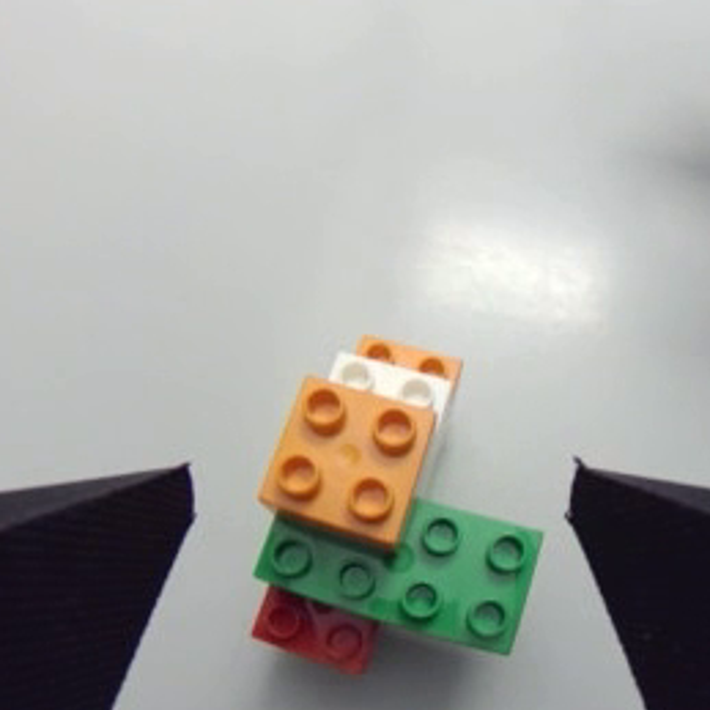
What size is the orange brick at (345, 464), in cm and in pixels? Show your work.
Actual size ≈ 3.1 cm
Edge pixels: (326, 527), (368, 393)
Size in pixels = √((368 − 326)² + (527 − 393)²) = 140 px
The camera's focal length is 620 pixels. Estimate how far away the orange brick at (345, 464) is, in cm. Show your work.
Depth = focal length × actual size / size in pixels = 620 × 3.1 / 140 = 13.7 cm
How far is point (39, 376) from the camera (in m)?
0.229
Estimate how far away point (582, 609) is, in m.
0.178
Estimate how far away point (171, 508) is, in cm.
10.1
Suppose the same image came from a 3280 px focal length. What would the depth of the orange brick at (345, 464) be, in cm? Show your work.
Depth = focal length × actual size / size in pixels = 3280 × 3.1 / 140 = 72.6 cm
